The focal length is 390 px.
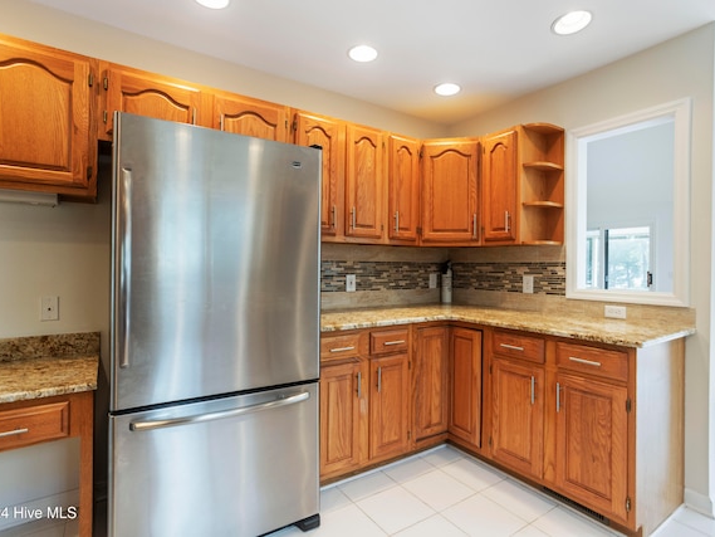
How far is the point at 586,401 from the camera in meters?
1.88

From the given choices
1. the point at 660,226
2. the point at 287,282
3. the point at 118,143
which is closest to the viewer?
the point at 118,143

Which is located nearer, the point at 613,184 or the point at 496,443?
the point at 496,443

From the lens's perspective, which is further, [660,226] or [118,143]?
[660,226]

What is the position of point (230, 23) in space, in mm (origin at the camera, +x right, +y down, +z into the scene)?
(-657, -1272, 2031)

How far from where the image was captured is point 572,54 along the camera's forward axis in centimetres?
226

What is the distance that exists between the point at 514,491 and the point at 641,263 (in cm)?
449

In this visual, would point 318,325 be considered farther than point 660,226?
No

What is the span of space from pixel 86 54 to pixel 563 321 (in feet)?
9.80

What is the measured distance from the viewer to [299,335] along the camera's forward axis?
1.81m

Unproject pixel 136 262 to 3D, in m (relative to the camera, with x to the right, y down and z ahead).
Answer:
(-0.82, -0.02, 1.46)

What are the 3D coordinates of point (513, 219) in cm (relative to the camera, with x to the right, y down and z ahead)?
(105, -33, 259)

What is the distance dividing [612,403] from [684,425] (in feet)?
2.03

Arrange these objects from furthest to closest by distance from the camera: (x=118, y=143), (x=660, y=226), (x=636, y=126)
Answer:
(x=660, y=226)
(x=636, y=126)
(x=118, y=143)

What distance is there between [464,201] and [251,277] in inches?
69.6

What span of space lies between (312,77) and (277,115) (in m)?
0.54

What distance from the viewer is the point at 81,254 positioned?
2.03 metres

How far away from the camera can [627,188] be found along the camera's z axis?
529cm

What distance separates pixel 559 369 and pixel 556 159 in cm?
148

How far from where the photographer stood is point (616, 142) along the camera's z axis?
17.9 feet

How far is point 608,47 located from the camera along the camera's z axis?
7.13ft

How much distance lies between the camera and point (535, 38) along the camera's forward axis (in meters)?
2.10

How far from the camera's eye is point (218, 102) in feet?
6.91
